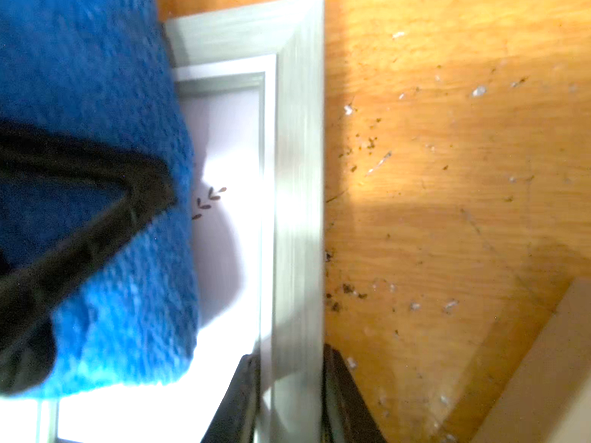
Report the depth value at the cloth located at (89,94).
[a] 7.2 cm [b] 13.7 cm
[a]

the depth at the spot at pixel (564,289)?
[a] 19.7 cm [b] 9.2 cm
[b]

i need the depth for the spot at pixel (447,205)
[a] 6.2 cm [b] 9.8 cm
[b]

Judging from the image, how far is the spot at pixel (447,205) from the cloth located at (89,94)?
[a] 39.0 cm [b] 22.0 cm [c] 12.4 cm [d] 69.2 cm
[c]

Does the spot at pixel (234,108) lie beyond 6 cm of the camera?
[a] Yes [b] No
[a]

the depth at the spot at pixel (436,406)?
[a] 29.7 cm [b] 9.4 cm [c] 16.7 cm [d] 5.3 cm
[b]

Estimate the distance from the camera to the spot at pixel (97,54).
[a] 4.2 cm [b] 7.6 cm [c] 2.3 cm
[b]

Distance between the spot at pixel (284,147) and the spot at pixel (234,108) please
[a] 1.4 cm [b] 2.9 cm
[b]

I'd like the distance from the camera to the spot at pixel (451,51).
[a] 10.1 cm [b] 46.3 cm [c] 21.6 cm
[a]

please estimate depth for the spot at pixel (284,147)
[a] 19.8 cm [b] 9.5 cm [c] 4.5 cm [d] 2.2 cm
[b]

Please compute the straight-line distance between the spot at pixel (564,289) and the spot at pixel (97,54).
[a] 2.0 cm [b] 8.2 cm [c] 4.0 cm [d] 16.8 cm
[d]

